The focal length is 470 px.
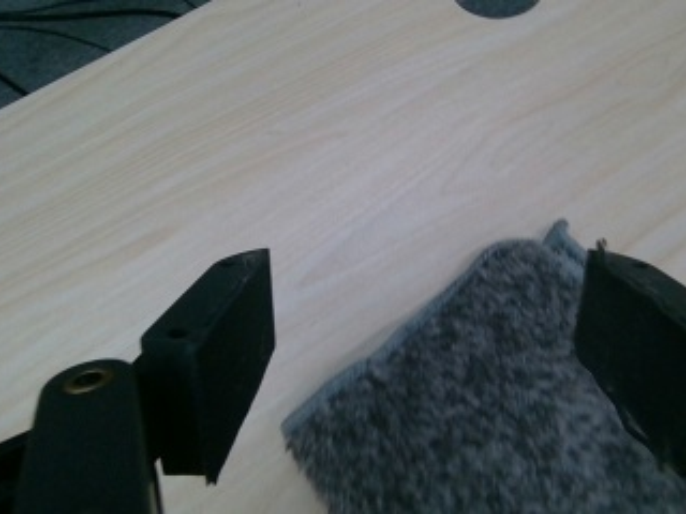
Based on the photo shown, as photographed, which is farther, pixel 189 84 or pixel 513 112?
pixel 189 84

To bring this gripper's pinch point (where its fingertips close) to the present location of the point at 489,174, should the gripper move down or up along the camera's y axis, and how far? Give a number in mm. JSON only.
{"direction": "up", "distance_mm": 44}

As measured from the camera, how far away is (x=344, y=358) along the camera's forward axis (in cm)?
18.3

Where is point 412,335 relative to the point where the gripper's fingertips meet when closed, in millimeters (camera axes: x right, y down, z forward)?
(7, 23, 67)

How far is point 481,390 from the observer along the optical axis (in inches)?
6.55

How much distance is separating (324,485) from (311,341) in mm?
52

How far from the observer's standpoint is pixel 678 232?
179mm

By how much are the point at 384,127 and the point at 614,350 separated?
0.520ft

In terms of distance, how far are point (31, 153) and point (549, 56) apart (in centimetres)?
25.9

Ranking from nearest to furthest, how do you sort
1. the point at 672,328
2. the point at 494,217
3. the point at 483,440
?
the point at 672,328, the point at 483,440, the point at 494,217

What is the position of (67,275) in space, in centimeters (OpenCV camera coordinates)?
(-12.0, 0.8, 21.5)

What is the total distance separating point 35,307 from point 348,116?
0.16m

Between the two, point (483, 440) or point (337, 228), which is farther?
point (337, 228)

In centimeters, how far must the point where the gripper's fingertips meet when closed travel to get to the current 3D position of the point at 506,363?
7.7

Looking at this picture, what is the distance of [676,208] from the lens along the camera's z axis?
0.600ft

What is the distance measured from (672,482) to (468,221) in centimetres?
11.9

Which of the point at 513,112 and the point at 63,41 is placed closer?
the point at 513,112

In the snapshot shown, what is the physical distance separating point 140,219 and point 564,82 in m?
0.21

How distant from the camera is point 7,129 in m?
0.25

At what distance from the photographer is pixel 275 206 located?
21.2cm

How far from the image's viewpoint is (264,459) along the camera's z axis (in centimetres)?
17.5

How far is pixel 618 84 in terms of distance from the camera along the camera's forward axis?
0.21 metres

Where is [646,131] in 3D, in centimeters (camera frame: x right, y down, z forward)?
(13.7, -5.7, 19.7)

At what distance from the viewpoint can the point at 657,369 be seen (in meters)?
0.07

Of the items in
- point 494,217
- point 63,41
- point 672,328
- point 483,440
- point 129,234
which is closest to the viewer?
point 672,328

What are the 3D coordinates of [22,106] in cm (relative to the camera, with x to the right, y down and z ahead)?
(-16.3, -7.8, 25.5)

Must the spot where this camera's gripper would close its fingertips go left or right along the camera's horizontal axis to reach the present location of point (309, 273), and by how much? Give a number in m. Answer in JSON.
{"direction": "left", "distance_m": 0.034}
